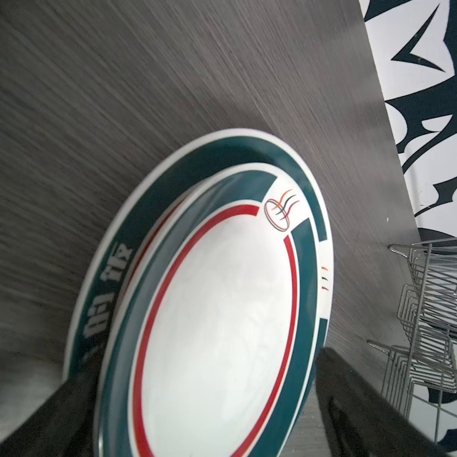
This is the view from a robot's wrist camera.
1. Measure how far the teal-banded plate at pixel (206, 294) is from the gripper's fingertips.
Roughly 1.7 in.
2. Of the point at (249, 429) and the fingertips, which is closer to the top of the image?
The fingertips.
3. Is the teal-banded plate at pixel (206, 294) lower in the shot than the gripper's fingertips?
No.
